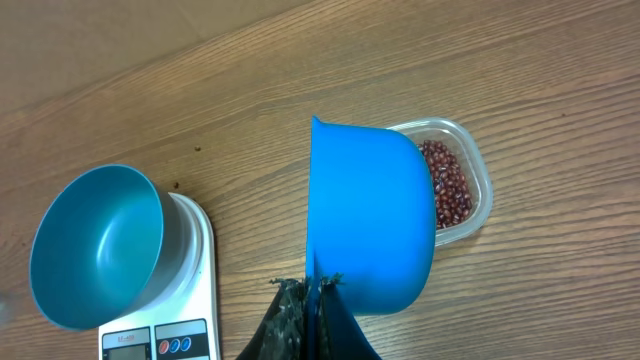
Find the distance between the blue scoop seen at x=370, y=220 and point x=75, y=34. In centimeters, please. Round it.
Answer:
roughly 58 centimeters
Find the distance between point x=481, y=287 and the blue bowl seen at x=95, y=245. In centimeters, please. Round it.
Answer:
roughly 44 centimeters
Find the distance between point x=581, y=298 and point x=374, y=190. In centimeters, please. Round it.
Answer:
roughly 32 centimeters
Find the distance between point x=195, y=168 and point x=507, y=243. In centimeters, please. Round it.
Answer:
roughly 39 centimeters
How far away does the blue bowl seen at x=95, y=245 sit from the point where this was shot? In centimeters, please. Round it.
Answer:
roughly 39 centimeters
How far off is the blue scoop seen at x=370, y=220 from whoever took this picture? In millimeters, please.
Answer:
roughly 92 millimeters
